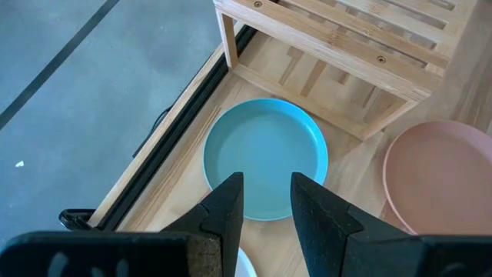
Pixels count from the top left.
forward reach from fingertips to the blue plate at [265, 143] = 0.276 m
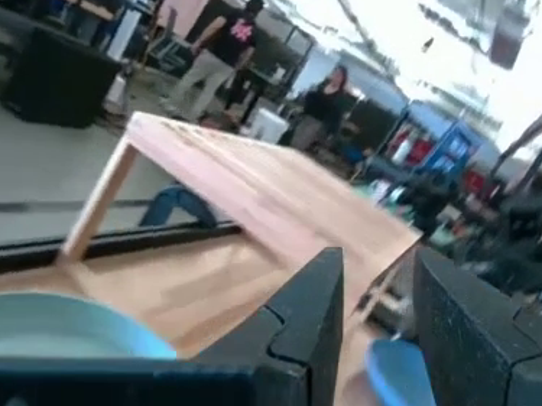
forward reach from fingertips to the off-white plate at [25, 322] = 0.194 m
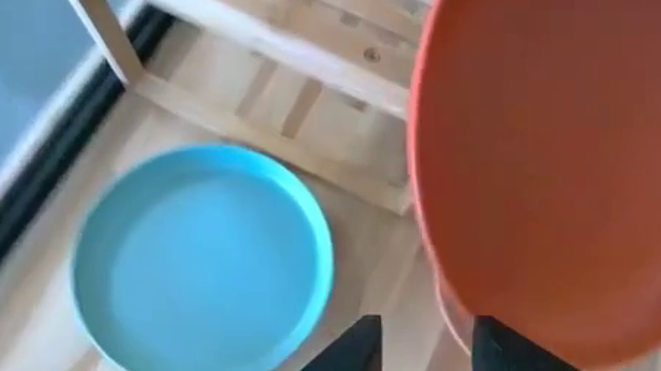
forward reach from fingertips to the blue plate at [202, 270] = 0.242 m
